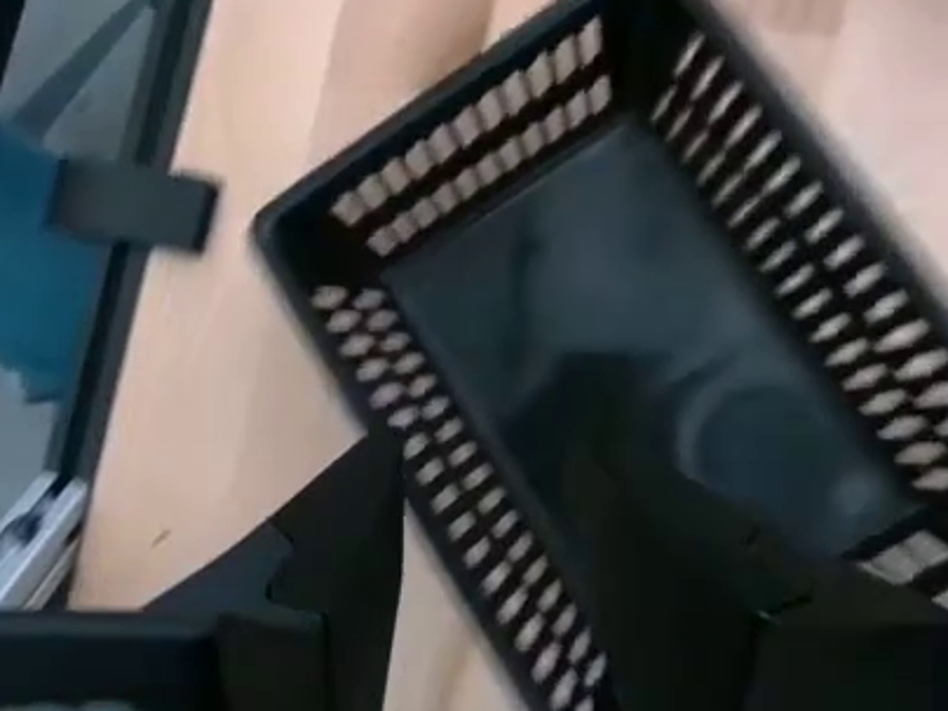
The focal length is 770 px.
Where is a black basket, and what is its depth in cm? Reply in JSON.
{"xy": [590, 263], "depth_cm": 20.9}
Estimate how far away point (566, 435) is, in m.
0.21
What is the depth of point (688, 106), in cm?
18.4
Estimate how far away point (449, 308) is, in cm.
21.6
